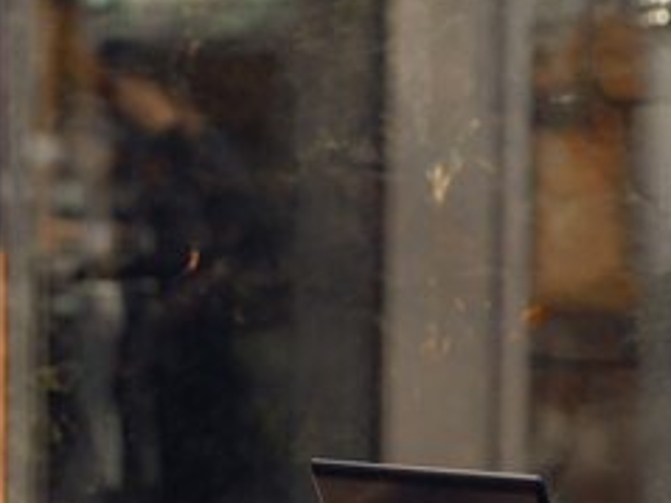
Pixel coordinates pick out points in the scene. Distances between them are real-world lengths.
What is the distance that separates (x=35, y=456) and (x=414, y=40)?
1.18m

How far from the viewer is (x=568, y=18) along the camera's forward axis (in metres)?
5.20

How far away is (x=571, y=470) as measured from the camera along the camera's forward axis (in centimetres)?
516

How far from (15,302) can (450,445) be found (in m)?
1.03

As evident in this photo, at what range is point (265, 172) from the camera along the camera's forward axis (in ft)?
18.2

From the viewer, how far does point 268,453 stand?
18.3 feet

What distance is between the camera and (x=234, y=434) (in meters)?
5.62

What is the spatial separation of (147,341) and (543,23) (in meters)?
1.06

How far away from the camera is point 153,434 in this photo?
571 centimetres

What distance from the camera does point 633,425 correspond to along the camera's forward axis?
5088 millimetres

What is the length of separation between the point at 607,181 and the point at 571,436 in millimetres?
465

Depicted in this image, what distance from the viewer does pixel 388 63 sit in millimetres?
5462

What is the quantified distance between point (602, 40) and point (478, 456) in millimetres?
802

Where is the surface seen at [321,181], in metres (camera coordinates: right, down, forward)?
(-0.03, -0.13, 5.51)

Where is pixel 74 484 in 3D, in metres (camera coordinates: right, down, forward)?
(-0.52, 0.47, 5.81)

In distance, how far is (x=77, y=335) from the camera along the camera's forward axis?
19.0 feet

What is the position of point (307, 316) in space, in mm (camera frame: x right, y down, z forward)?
(-54, 124, 5526)

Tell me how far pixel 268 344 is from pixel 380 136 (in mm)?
464
